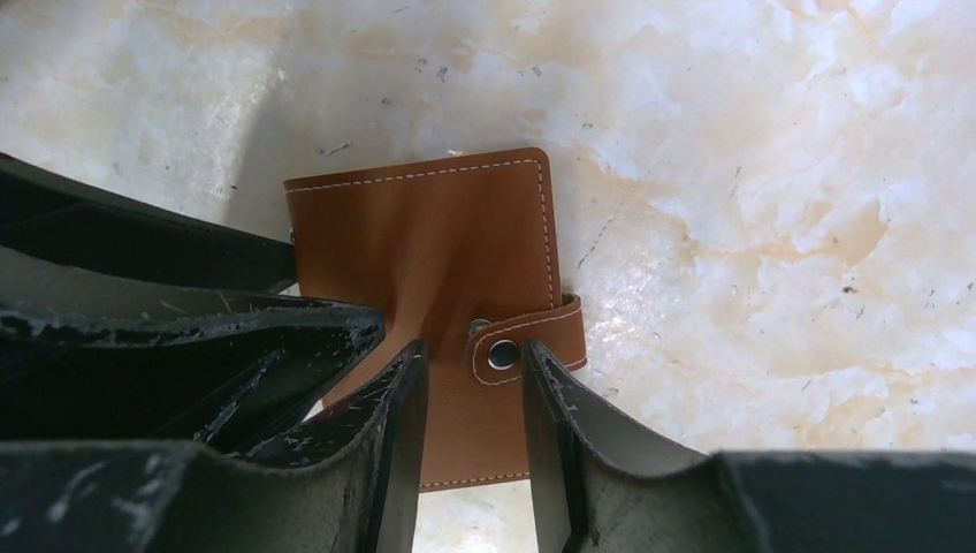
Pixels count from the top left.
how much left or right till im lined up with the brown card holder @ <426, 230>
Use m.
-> Left by 0.014 m.
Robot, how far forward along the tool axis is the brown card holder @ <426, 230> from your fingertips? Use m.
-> 0.023 m.
